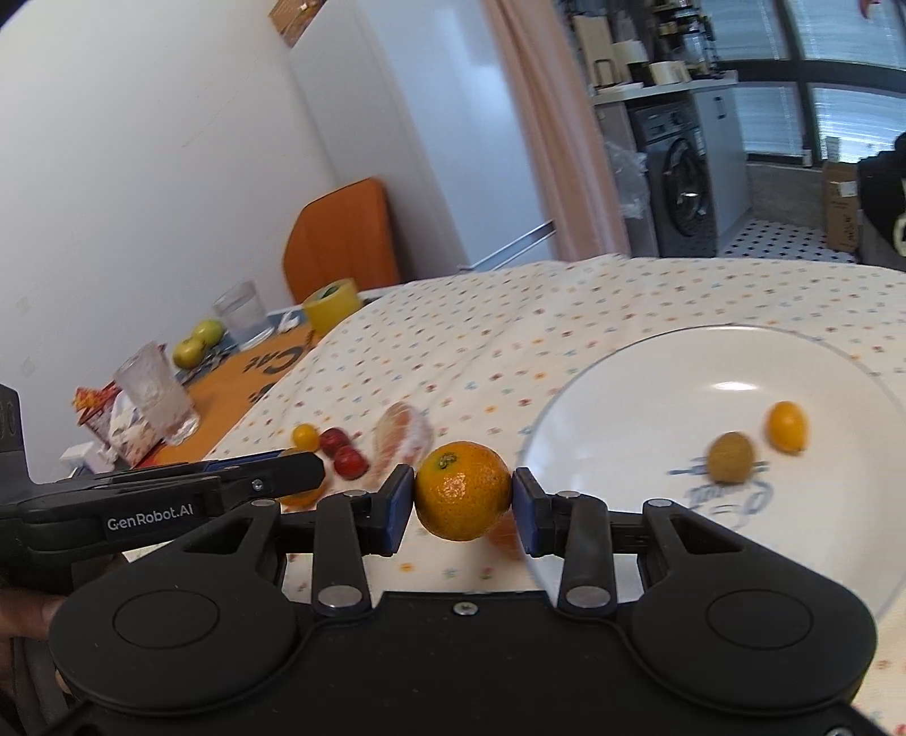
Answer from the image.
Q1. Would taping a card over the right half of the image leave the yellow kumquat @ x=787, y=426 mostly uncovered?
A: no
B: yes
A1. A

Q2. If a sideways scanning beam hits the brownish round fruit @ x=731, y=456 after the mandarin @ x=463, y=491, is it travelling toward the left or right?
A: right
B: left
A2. A

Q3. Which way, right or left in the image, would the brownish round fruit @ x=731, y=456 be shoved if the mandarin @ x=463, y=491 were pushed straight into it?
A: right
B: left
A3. A

